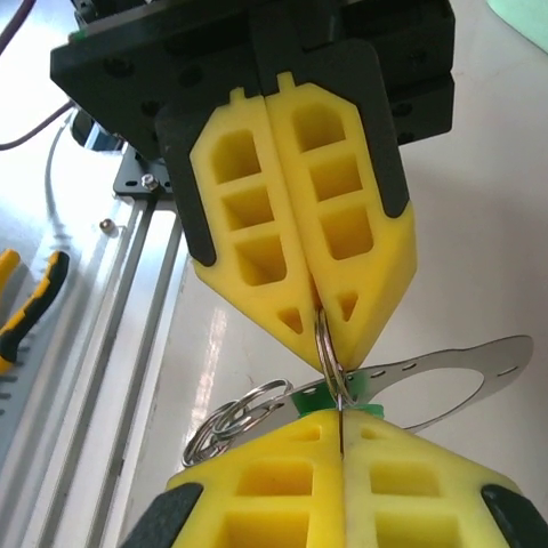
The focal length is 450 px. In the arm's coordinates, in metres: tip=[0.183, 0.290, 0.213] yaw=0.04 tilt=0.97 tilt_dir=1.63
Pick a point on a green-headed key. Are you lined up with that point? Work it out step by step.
Green-headed key: at (336, 401)
Going straight down, the gripper lands at: (346, 489)
Gap right in the image ≈ -0.001 m
Gap up in the image ≈ 0.008 m
Image right, in the arm's axes = (cos(yaw), sin(yaw)) = (cos(0.04), sin(0.04)) = (0.999, 0.040)
Image up, in the arm's axes = (-sin(yaw), cos(yaw)) = (-0.040, 0.999)
Move = gap right × image right + gap up × image up = -0.001 × (0.999, 0.040) + 0.008 × (-0.040, 0.999) = (-0.001, 0.008) m
Target = tip + move = (0.183, 0.290) + (-0.001, 0.008) = (0.182, 0.298) m
Distance to move = √((-0.001)² + 0.008²) = 0.008 m
Lined up (within 0.02 m)? 0.008 < 0.02, so yes
